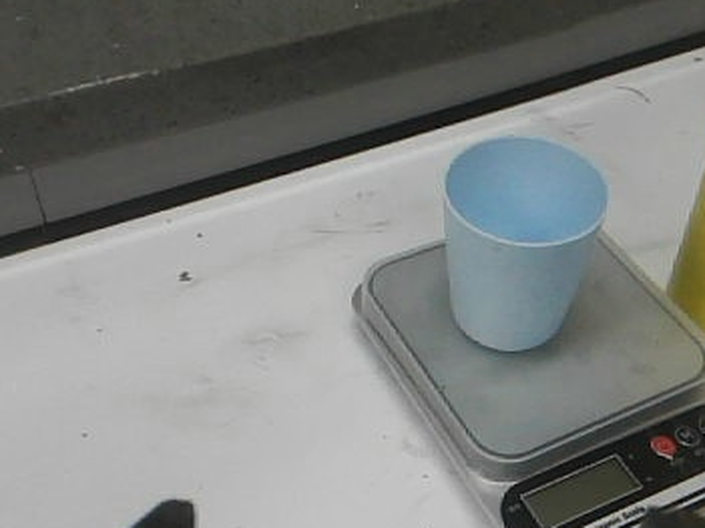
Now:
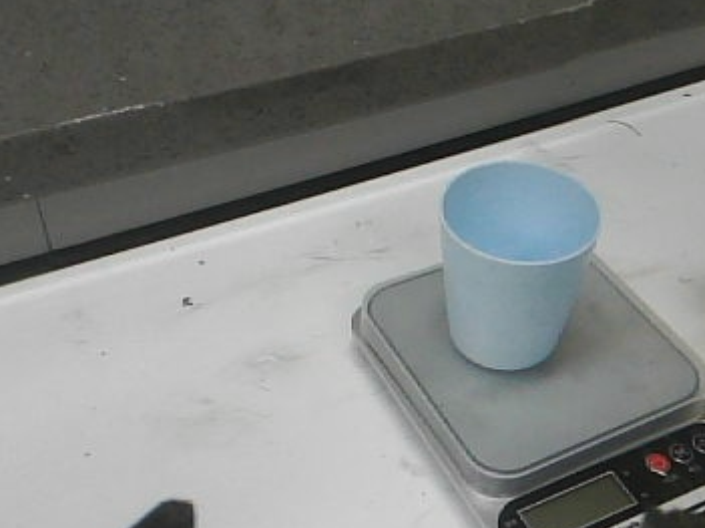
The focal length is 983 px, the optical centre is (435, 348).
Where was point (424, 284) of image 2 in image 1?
[427, 260]
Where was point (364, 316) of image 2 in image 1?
[365, 293]
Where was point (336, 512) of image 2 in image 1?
[337, 495]
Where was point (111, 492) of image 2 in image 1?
[109, 474]
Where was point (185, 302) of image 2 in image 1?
[183, 276]
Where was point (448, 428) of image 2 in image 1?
[451, 411]
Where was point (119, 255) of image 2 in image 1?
[115, 227]
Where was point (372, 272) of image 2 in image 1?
[374, 246]
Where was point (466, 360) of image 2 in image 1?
[470, 340]
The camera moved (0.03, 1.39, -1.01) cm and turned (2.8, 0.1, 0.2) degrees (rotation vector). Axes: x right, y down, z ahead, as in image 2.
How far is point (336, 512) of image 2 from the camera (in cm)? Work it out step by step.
Same point in image 1: (337, 495)
Lens distortion: small
With the camera's turn undone = (337, 495) rotated by (-2.8, -0.1, -0.2) degrees = (335, 545)
Parallax in y = 545 − 512 = 33 px
Pixels from centre = 545 − 348 = 197 px
Depth = (focal length × move down − pixels from centre × move ahead) / parallax = (983 × 1.39 − 197 × (-1.01)) / 33 = (1366.37 − (-198.97)) / 33 = 1565.34 / 33 = 47.4 cm
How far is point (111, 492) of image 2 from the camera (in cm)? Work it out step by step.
Same point in image 1: (109, 474)
Lens distortion: small
With the camera's turn undone = (109, 474) rotated by (-2.8, -0.1, -0.2) degrees = (105, 524)
Parallax in y = 524 − 492 = 32 px
Pixels from centre = 524 − 348 = 176 px
Depth = (focal length × move down − pixels from centre × move ahead) / parallax = (983 × 1.39 − 176 × (-1.01)) / 32 = (1366.37 − (-177.76)) / 32 = 1544.13 / 32 = 48.3 cm
